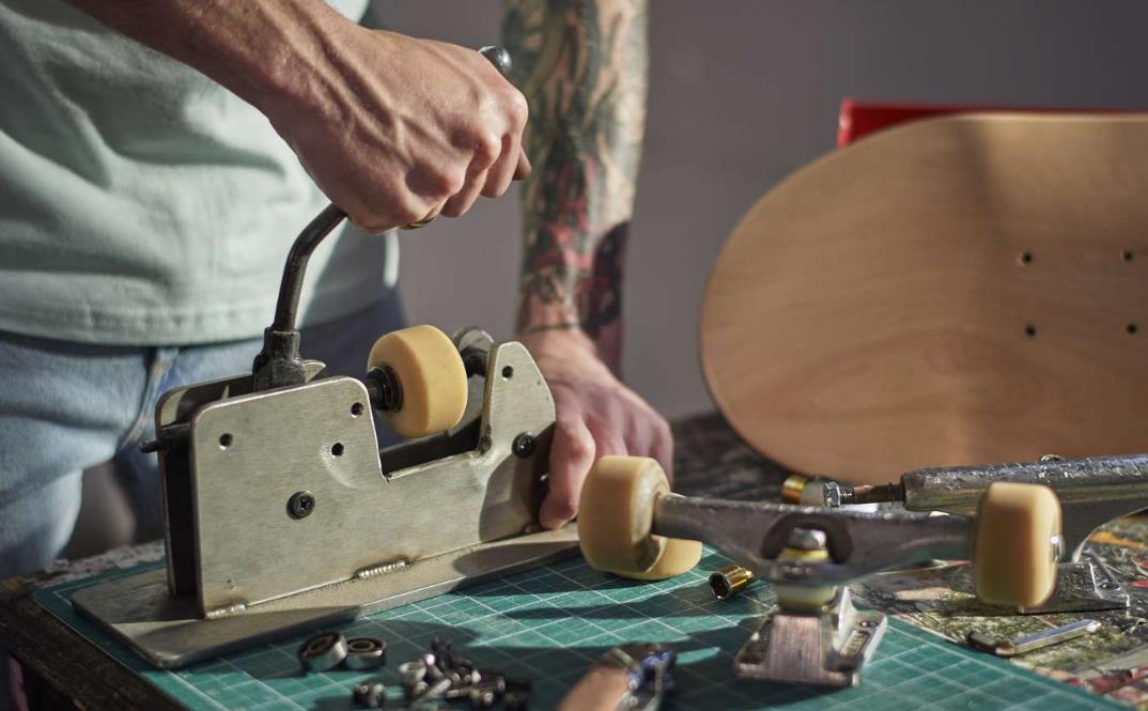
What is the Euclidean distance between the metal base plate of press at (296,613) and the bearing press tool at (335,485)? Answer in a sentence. The metal base plate of press at (296,613) and the bearing press tool at (335,485) are 2.3 inches apart.
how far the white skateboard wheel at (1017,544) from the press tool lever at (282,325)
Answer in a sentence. The segment joining the white skateboard wheel at (1017,544) and the press tool lever at (282,325) has a length of 13.3 inches.
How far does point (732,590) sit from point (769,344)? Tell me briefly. The distance of point (769,344) from point (732,590) is about 11.3 inches.
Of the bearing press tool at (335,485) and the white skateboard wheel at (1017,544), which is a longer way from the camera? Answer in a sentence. Out of the bearing press tool at (335,485) and the white skateboard wheel at (1017,544), the one further from the camera is the bearing press tool.
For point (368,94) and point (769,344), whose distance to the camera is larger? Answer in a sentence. Looking at point (368,94) and point (769,344), the one further back is point (769,344).
